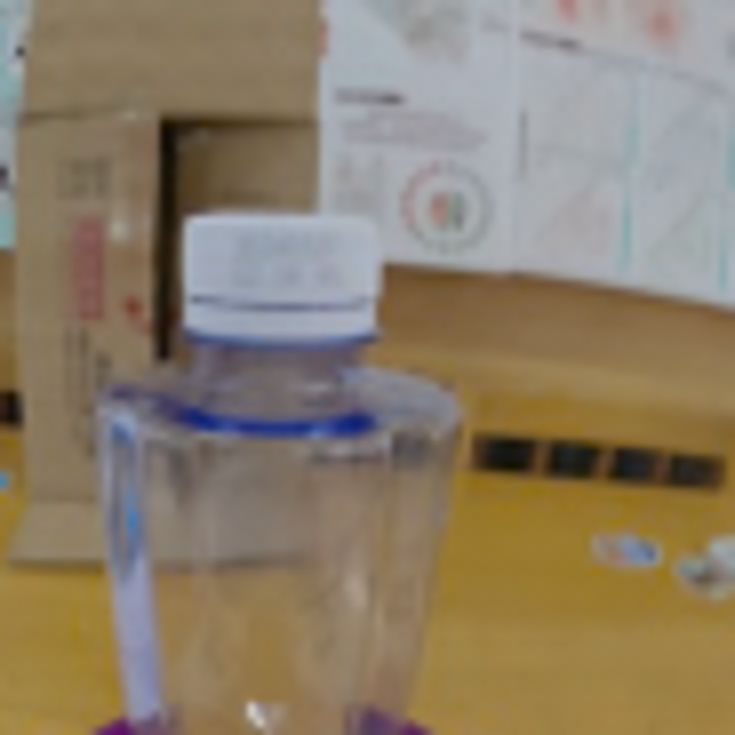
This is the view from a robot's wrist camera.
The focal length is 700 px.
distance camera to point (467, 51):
62.5 centimetres
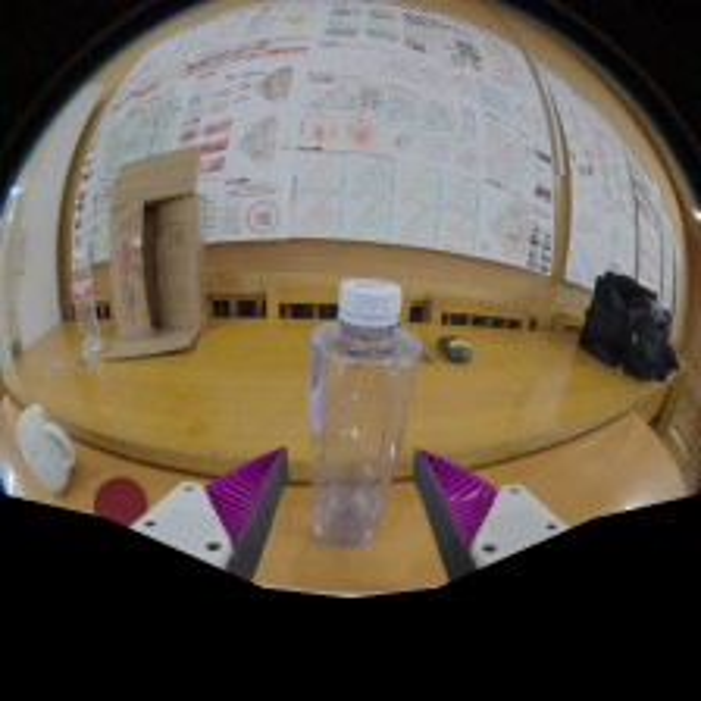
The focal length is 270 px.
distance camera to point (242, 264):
63.5 centimetres
